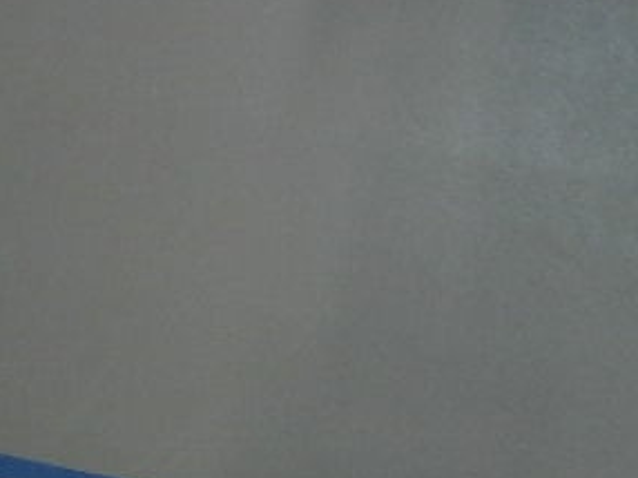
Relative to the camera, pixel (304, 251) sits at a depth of 425 millimeters.
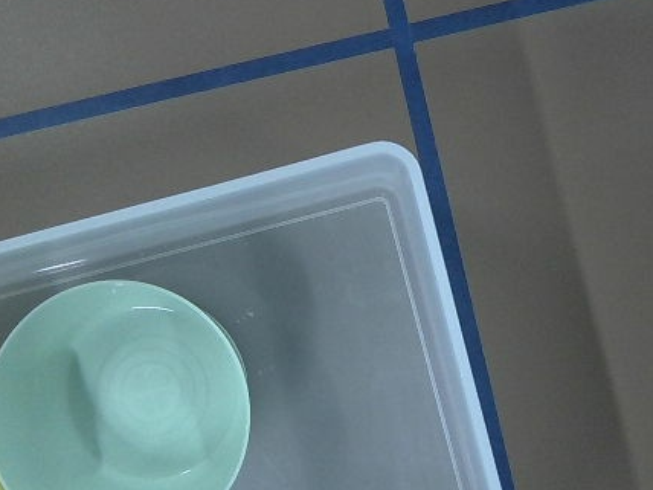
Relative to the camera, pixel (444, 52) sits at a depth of 352 millimeters.
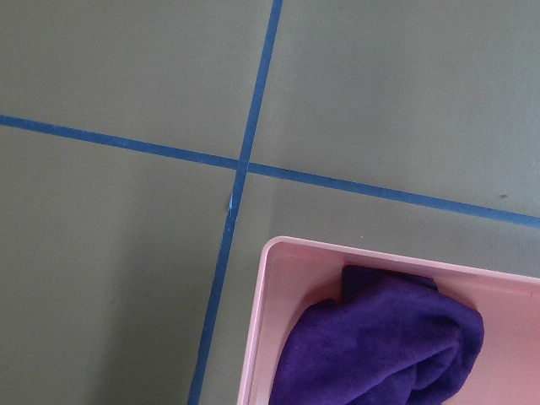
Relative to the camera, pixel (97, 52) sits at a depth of 406 millimeters.
